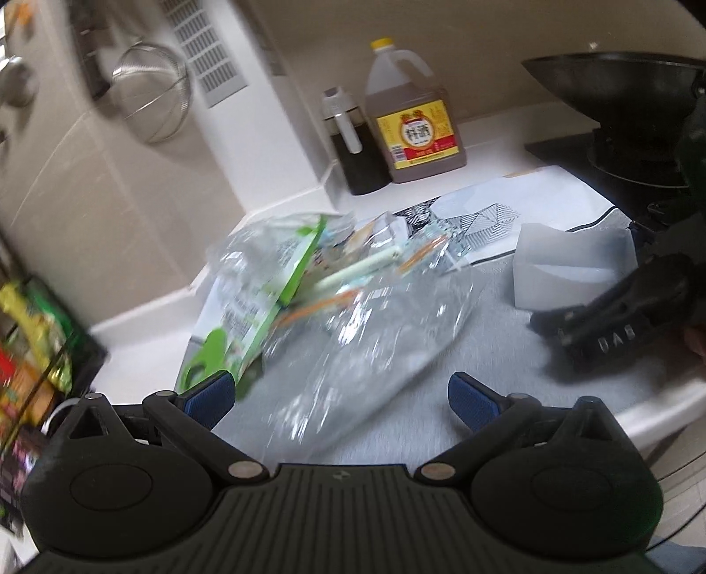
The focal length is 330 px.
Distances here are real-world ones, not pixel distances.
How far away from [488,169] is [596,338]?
0.434 m

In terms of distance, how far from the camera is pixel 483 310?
237 mm

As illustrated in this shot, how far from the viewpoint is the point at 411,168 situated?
53.3 cm

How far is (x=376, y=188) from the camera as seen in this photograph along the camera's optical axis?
1.891 ft

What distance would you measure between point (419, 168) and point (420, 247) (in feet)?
1.001

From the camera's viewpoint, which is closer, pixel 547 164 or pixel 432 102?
pixel 547 164

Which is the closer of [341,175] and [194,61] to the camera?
[194,61]

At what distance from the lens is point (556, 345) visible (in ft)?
0.589

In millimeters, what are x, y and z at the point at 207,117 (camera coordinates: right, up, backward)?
(-236, 306, -470)

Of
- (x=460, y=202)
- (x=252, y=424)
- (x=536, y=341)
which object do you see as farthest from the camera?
(x=460, y=202)

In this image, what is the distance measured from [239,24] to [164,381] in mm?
545

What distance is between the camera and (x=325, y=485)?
55 mm

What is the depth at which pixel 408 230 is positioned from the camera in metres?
0.374

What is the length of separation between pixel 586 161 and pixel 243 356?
49.7 centimetres

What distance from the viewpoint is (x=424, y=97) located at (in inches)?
17.84

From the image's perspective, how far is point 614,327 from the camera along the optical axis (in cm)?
11.8

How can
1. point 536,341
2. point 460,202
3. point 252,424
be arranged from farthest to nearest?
point 460,202 > point 252,424 > point 536,341

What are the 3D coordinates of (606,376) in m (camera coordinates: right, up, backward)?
(0.147, -0.046, -0.137)

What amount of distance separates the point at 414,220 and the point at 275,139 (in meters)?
0.283

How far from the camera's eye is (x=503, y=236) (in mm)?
292

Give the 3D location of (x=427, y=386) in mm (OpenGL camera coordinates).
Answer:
(52, -58, -199)

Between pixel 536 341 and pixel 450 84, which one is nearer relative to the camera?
pixel 536 341

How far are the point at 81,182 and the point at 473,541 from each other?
1.640 feet
